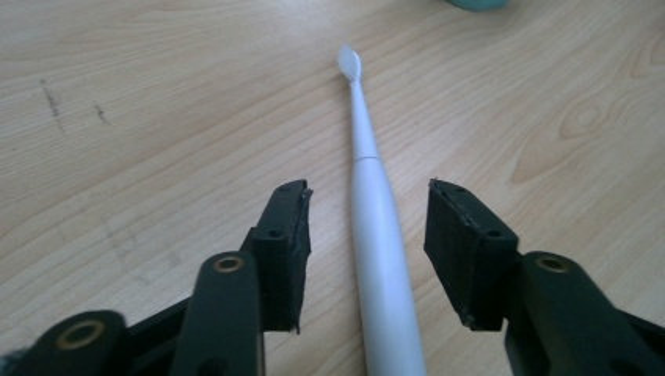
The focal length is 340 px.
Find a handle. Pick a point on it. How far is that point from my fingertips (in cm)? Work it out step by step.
Where the fingertips would meet: at (361, 210), depth ≈ 11.4 cm
Handle: at (370, 212), depth ≈ 17.2 cm
Ahead = object depth − fingertip depth = 17.2 − 11.4 = 5.8 cm
Right of the fingertips ≈ 1.0 cm
Down from the fingertips ≈ 0.5 cm
Total distance = √(ahead² + right² + down²) = √(5.8² + 1.0² + 0.5²) = 5.9 cm
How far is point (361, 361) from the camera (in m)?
0.159
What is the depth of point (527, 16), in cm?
27.6
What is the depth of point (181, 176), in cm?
18.6
